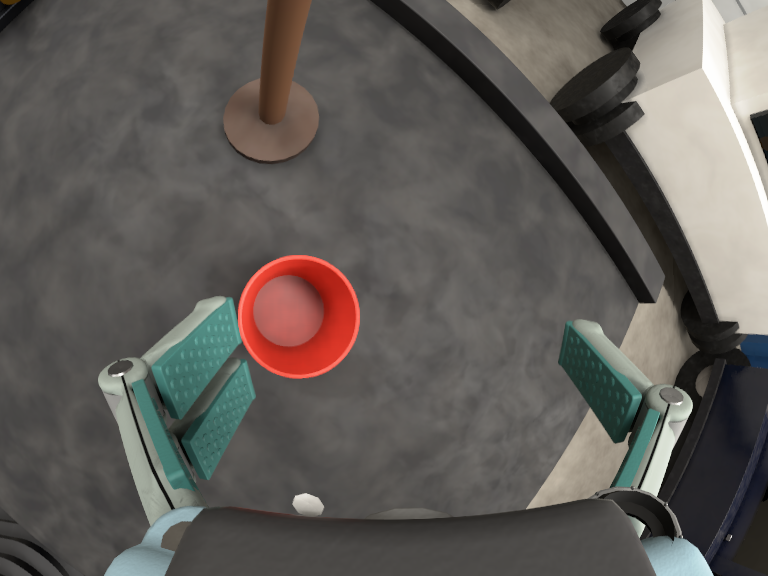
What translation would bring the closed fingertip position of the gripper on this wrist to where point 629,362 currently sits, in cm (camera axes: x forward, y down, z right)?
(-3.6, 0.1, 6.9)

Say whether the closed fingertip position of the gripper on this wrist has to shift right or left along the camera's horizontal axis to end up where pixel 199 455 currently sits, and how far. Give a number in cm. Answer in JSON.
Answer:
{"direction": "left", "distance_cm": 6.3}

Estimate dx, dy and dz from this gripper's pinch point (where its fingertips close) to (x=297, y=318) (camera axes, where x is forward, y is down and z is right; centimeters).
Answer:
(14.3, 0.1, -7.3)

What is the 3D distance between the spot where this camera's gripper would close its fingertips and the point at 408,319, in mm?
184

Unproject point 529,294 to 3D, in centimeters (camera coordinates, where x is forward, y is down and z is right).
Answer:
(35.9, 0.7, 14.9)

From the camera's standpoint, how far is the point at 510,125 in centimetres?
35.2

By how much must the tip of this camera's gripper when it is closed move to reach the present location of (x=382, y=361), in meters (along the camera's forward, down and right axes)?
(0.175, 0.040, -0.008)

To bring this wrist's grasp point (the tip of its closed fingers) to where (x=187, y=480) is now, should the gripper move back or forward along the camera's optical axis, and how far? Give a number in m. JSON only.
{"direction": "back", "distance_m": 0.079}

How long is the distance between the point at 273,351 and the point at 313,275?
0.191 ft

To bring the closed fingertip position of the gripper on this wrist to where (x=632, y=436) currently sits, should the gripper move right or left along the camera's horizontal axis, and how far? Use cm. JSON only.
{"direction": "right", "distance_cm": 6.5}

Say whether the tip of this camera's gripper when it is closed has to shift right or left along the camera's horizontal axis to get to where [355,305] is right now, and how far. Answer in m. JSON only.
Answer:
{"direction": "left", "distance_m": 0.023}

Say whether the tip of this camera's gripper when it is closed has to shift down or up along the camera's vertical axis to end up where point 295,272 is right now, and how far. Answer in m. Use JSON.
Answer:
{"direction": "up", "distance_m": 0.033}

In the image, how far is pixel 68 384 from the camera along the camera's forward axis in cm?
21.6

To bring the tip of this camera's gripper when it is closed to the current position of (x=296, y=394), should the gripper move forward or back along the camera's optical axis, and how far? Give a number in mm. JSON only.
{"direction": "forward", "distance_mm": 150}

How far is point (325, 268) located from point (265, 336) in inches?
3.64

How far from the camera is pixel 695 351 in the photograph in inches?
83.66

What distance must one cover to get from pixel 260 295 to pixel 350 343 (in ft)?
0.320

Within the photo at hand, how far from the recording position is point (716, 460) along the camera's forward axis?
1350mm

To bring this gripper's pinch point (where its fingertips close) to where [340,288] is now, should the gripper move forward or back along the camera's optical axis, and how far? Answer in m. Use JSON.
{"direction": "forward", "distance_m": 0.091}

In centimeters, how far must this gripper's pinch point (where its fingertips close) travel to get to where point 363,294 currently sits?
17.3
